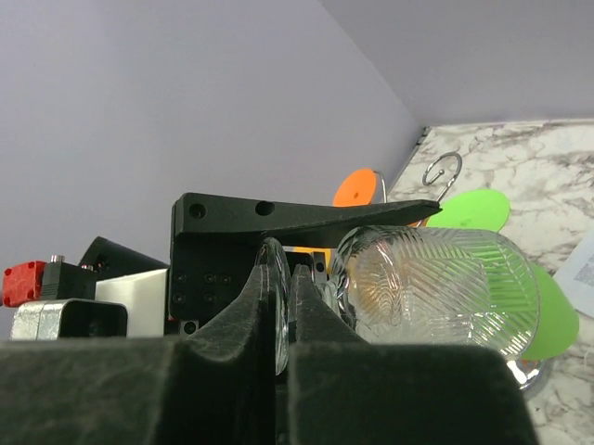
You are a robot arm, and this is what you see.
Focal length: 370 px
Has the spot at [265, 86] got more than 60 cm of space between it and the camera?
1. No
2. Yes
2.
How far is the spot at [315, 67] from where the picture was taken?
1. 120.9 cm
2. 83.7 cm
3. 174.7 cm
2.
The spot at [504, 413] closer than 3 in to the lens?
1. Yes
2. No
1.
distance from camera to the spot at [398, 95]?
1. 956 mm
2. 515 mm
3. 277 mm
1.
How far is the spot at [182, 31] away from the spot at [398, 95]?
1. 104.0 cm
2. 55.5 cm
2.
